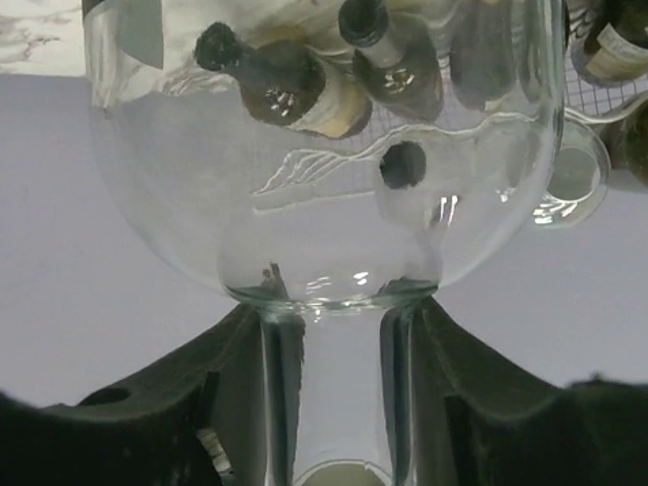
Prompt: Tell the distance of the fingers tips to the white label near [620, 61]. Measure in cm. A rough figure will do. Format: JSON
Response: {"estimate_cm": 35}

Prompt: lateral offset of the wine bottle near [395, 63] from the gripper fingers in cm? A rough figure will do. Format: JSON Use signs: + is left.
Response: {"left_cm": -1}

